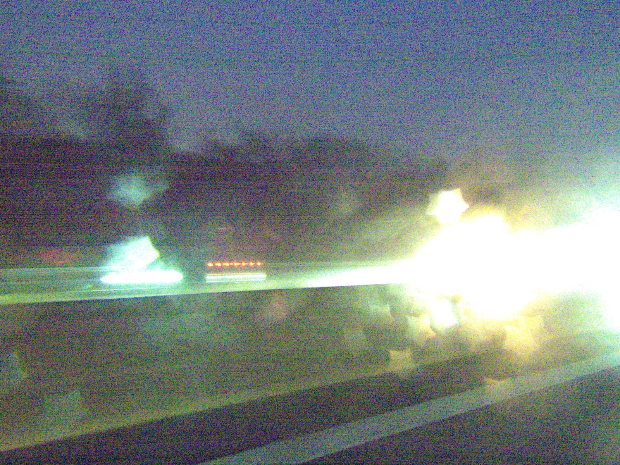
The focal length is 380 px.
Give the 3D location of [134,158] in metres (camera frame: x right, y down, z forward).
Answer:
(-13.40, -5.45, 29.39)

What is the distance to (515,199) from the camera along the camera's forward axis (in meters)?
42.2

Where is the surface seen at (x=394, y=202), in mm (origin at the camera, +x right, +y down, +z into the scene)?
(11049, -3805, 49728)

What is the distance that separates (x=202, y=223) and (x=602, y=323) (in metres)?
28.5

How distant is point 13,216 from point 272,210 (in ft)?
72.3

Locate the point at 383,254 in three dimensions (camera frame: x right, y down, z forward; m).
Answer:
(7.37, 2.12, 38.23)

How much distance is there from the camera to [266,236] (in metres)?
33.5

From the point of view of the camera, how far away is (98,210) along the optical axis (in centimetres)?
2766

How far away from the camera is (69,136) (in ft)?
118

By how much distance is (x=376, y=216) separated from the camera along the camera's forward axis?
153 feet

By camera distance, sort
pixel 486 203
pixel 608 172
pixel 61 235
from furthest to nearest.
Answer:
pixel 486 203 > pixel 608 172 > pixel 61 235

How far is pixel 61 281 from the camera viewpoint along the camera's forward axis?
2203 centimetres

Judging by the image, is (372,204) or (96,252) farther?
(372,204)

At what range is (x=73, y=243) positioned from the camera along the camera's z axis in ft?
84.1

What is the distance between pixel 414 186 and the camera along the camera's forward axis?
5717 centimetres

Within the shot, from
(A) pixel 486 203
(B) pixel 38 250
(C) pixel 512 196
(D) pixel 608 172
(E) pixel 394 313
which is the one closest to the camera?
(E) pixel 394 313

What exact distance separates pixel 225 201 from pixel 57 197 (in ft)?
39.2

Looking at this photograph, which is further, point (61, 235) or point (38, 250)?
point (61, 235)

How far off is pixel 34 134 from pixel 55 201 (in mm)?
12558

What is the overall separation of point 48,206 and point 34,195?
105 centimetres

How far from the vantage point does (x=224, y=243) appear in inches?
1205

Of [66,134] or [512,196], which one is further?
[512,196]

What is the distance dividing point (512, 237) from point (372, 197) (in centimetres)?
2186
